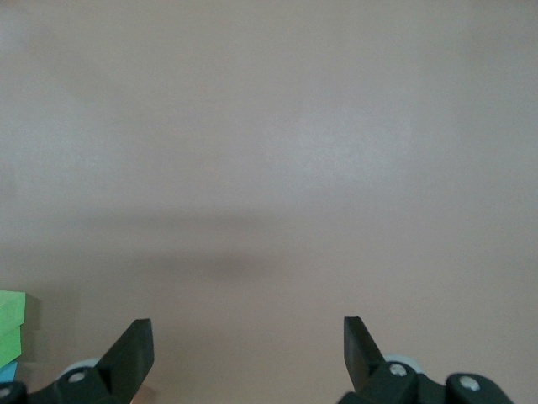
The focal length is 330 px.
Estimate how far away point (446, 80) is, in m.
0.564
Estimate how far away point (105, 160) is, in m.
0.604
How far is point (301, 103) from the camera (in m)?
0.580
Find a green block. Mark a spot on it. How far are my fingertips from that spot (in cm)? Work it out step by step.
Where the fingertips would meet: pixel (249, 321), depth ≈ 16.4 cm
Green block: pixel (12, 300), depth ≈ 59.7 cm
Ahead = object depth − fingertip depth = 59.7 − 16.4 = 43.3 cm
Right of the fingertips ≈ -46.9 cm
Down from the fingertips ≈ 12.1 cm
Straight-line distance = √(ahead² + right² + down²) = √(43.3² + (-46.9)² + 12.1²) = 65.0 cm
